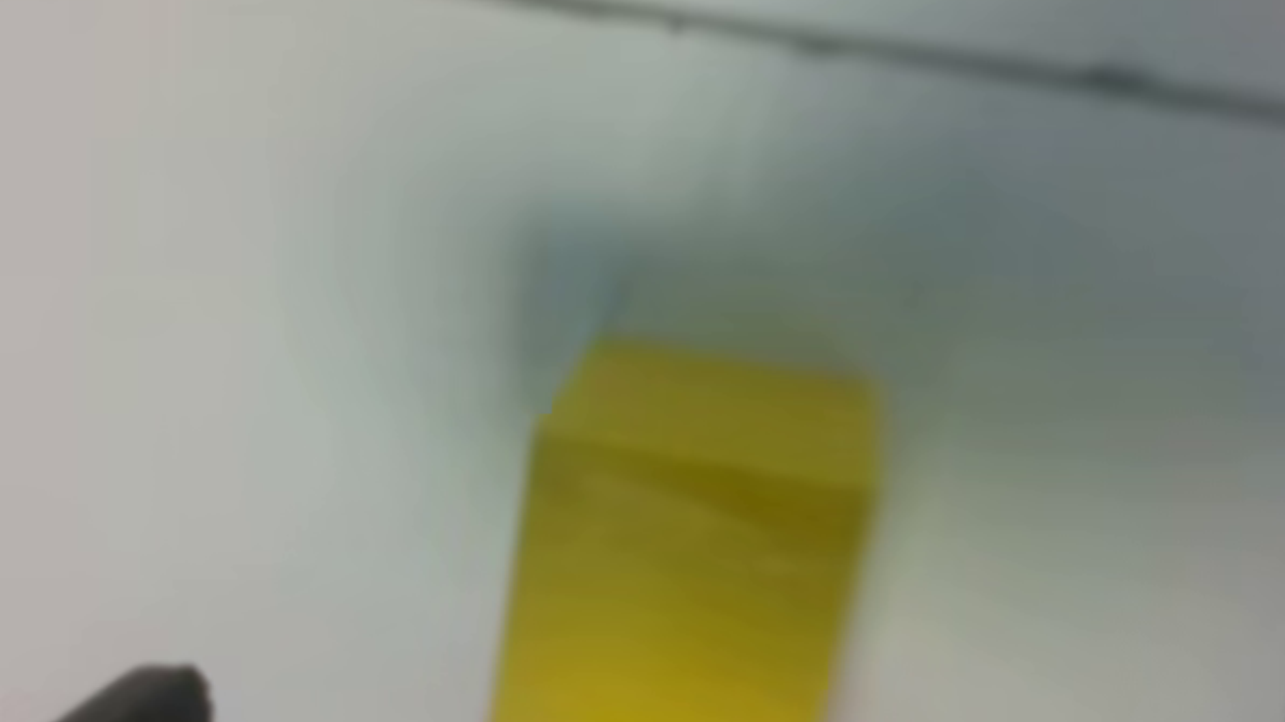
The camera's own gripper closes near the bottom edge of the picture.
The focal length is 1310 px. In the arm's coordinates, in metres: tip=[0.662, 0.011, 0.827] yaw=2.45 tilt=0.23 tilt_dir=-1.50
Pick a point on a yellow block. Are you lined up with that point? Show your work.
Yellow block: at (701, 488)
Spot straight below the gripper: (751, 577)
Error right in the picture: about -0.005 m
Error up in the picture: about 0.011 m
Picture right, in the arm's axes = (cos(yaw), sin(yaw)) = (cos(2.45), sin(2.45)) = (-0.770, 0.638)
Picture up, in the arm's axes = (-sin(yaw), cos(yaw)) = (-0.638, -0.770)
Move = error right * picture right + error up * picture up = -0.005 * (-0.770, 0.638) + 0.011 * (-0.638, -0.770) = (-0.003, -0.012) m
Goal = tip + move = (0.662, 0.011) + (-0.003, -0.012) = (0.659, -0.001) m
Length of the move = sqrt((-0.003)^2 + (-0.012)^2) = 0.012 m
Lined up (within 0.02 m)? 0.012 < 0.02, so yes
